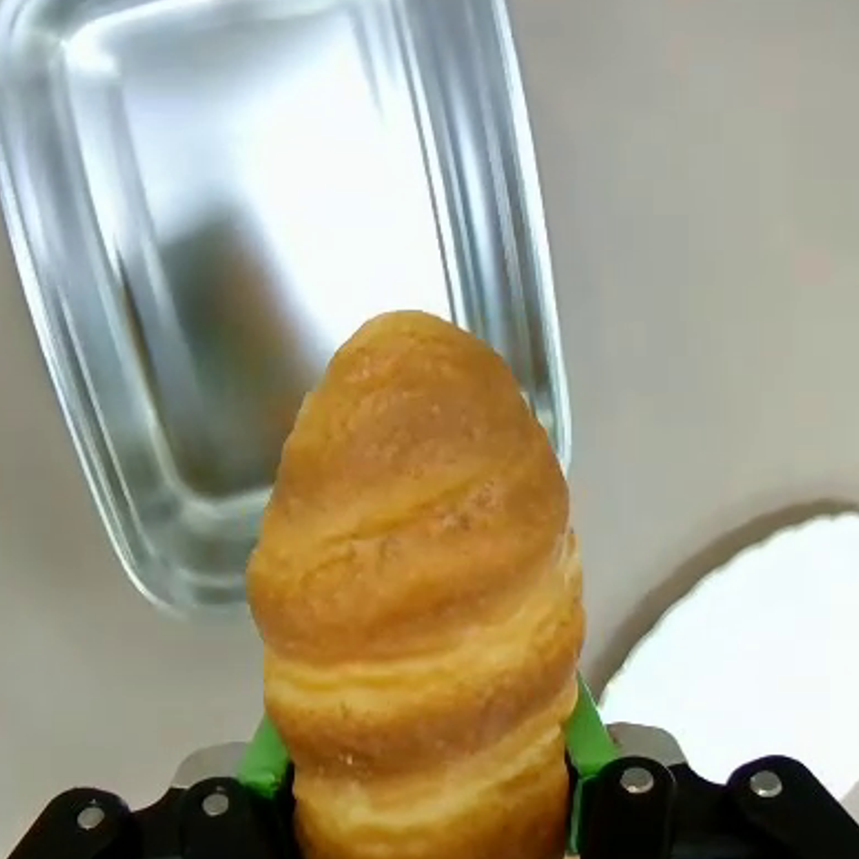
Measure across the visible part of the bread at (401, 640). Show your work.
True size ≈ 4.7 cm
Edge pixels: (264, 640), (581, 640)
Size in the image = 581 − 264 = 317 px
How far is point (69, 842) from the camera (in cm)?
10.0
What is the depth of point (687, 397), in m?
0.285
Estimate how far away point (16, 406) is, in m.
0.239
